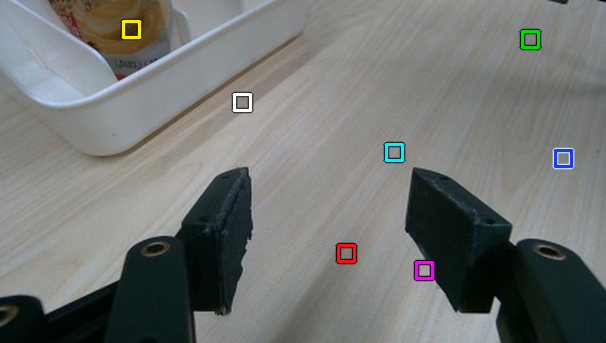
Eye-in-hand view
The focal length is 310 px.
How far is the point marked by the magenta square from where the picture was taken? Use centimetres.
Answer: 16.0 cm.
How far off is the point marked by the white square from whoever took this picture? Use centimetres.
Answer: 23.2 cm.
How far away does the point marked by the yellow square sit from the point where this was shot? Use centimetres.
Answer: 18.5 cm.
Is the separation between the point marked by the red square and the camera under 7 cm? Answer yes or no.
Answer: No.
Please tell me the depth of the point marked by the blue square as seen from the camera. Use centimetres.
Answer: 21.1 cm.
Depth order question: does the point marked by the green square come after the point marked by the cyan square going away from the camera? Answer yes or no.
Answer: Yes.
